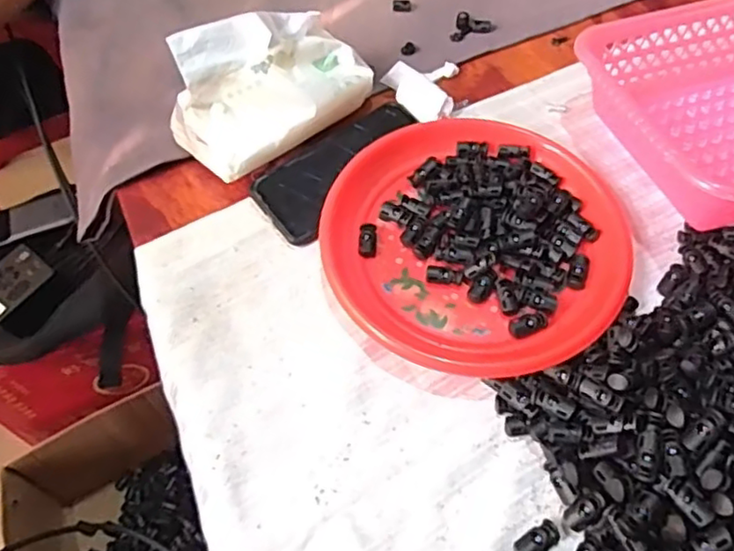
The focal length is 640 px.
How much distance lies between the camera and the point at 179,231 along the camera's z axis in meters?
0.531

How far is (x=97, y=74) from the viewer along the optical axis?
63.2cm

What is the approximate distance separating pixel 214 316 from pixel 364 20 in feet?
1.165

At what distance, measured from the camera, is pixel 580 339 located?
0.439m

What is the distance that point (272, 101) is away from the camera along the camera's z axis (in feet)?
1.707

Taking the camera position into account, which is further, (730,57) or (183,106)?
(730,57)

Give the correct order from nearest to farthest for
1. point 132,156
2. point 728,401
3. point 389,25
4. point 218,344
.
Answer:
point 728,401 < point 218,344 < point 132,156 < point 389,25

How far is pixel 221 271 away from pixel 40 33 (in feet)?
1.484

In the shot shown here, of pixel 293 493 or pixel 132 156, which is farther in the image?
pixel 132 156

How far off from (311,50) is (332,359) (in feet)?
0.886

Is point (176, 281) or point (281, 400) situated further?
point (176, 281)

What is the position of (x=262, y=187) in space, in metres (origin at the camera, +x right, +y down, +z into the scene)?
(-0.087, -0.075, 0.534)

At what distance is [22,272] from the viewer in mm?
708

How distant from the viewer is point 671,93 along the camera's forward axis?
22.45 inches

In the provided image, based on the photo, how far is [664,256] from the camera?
484 mm

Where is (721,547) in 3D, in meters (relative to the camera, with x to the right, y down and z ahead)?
(0.180, 0.136, 0.336)

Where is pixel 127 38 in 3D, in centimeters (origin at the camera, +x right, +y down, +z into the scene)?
(-25.0, -24.8, 65.1)

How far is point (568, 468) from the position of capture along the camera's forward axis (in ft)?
1.315

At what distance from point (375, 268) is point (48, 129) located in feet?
1.758

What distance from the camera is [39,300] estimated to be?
70.1cm

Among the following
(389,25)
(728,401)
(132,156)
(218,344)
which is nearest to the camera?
(728,401)

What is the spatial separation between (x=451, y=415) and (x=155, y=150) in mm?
342

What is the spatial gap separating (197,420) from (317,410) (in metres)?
0.080
